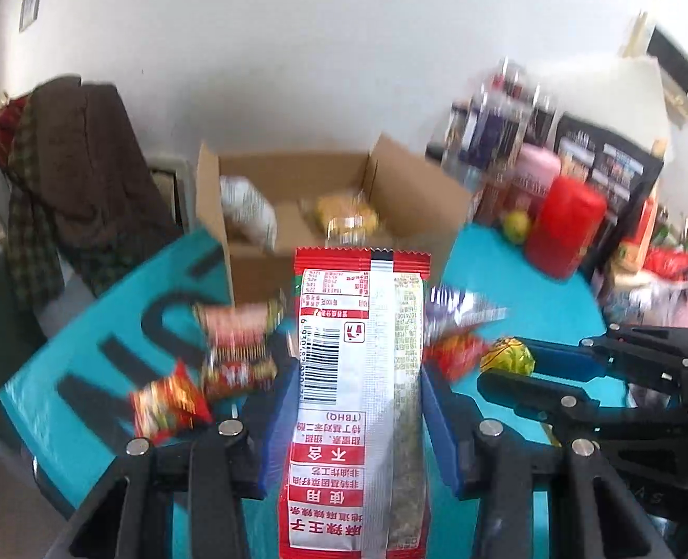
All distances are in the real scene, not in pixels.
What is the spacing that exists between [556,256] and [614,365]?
366mm

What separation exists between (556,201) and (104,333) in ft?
1.95

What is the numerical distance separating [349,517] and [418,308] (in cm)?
8.6

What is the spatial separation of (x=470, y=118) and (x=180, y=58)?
0.77 m

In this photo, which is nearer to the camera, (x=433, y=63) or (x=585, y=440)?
(x=585, y=440)

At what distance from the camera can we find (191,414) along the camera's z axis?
0.20 m

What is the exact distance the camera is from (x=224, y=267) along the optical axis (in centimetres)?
35.5

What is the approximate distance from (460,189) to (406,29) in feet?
1.44

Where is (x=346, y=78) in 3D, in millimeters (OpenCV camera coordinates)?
(0, -431, 594)

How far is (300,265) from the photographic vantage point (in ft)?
0.44

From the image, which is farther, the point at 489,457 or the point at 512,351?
the point at 512,351

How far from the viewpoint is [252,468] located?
6.7 centimetres

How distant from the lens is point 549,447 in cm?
6.6

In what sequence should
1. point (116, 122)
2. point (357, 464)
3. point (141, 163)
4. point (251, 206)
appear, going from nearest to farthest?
point (357, 464)
point (251, 206)
point (116, 122)
point (141, 163)

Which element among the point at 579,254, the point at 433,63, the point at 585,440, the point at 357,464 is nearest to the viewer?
the point at 585,440

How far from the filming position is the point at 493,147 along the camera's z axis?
40.9 centimetres

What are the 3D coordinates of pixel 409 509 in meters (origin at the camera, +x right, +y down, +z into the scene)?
(0.023, 0.084, 0.094)

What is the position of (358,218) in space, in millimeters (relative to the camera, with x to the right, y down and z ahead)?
(18, -81, 420)

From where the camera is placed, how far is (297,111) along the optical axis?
66.8 centimetres

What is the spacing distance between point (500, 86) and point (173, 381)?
2.154 ft

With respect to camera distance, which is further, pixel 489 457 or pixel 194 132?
pixel 194 132

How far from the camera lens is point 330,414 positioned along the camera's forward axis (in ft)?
0.36

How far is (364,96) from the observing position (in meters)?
0.61
